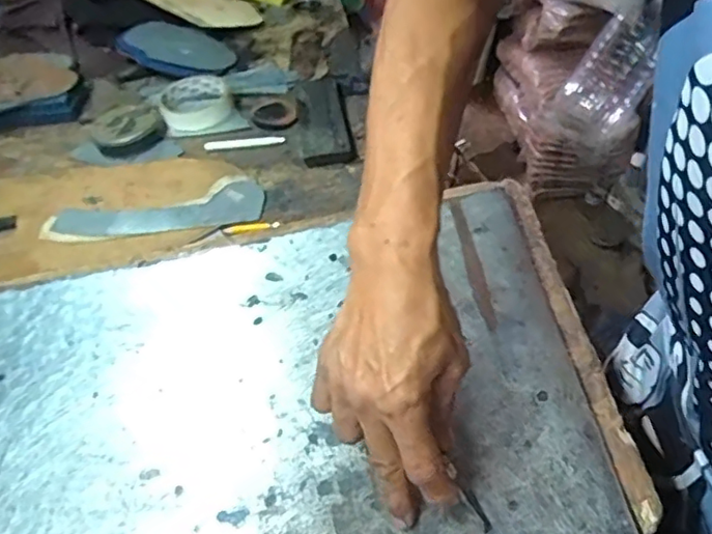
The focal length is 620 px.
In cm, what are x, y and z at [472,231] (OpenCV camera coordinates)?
(10.1, -3.1, 53.1)

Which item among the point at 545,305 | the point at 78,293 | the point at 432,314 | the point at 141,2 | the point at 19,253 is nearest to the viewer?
the point at 432,314

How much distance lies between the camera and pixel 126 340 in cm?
53.0

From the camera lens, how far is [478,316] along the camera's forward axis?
0.482m

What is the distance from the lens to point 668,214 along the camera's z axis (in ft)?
0.919

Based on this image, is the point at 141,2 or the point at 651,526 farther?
the point at 141,2

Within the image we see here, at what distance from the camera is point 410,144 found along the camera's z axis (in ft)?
1.203

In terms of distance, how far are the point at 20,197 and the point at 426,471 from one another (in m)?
0.531

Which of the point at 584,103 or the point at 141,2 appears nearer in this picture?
the point at 141,2

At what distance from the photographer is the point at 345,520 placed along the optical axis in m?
0.410

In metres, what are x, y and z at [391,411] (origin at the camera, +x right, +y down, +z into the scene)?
(0.020, 0.079, 0.350)

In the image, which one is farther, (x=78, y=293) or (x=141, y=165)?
(x=141, y=165)

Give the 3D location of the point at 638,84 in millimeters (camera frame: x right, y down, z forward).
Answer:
(780, -503, 1619)

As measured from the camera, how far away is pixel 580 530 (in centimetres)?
37.7

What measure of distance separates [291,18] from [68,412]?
0.681m

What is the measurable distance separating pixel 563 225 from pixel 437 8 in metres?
1.496

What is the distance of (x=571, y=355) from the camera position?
454mm

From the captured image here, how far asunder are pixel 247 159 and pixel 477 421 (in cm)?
40.0

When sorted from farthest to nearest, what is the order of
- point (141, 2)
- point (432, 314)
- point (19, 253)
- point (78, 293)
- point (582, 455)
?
point (141, 2) → point (19, 253) → point (78, 293) → point (582, 455) → point (432, 314)

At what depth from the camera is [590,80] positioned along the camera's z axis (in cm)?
161.4

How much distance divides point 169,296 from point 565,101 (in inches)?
54.75

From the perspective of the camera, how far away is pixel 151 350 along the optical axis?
0.520 m

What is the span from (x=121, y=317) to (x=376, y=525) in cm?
27.9
